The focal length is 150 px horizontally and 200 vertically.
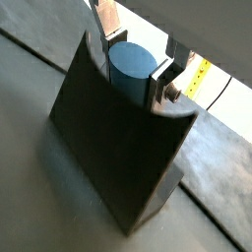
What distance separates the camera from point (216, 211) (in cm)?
27.0

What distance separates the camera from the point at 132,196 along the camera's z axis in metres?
0.106

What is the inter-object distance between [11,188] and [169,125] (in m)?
0.090

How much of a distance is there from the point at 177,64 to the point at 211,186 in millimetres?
261

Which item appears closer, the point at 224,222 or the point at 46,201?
the point at 46,201

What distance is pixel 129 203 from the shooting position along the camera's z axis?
0.348 ft

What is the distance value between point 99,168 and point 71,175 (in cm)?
2.2

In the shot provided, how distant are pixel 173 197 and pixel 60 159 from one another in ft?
0.578

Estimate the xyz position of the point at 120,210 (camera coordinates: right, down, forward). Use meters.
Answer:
(-0.002, 0.044, 0.108)

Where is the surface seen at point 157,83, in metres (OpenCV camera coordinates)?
(0.024, -0.023, 0.107)

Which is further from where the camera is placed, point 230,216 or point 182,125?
point 230,216

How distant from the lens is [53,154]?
11.7 cm

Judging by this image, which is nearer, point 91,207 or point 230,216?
point 91,207

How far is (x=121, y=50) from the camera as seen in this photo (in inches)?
4.96

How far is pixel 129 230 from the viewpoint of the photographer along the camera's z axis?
0.104m

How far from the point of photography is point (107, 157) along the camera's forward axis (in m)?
0.119

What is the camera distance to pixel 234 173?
1.019ft
